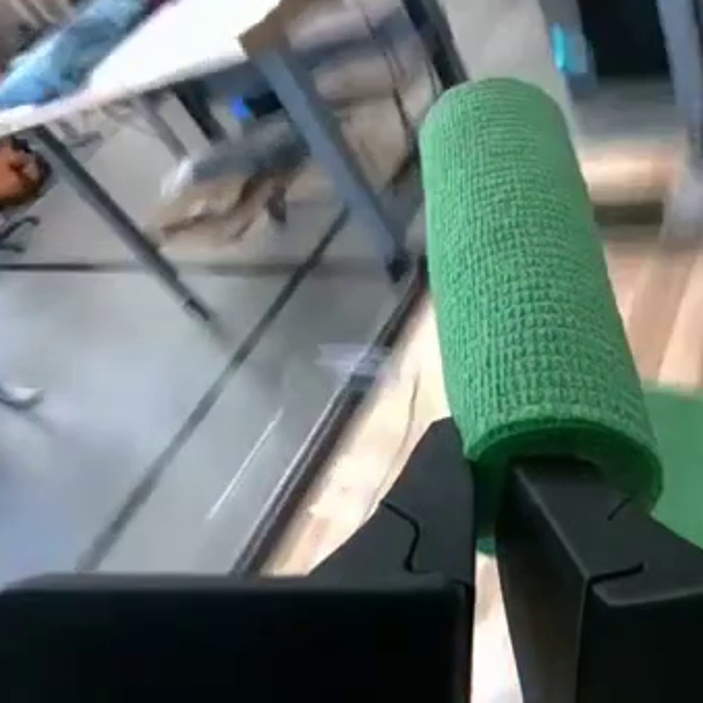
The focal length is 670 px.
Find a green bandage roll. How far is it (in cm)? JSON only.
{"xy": [544, 392], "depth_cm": 9.4}
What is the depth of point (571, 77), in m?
2.738
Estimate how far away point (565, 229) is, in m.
0.119
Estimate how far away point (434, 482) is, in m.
0.081
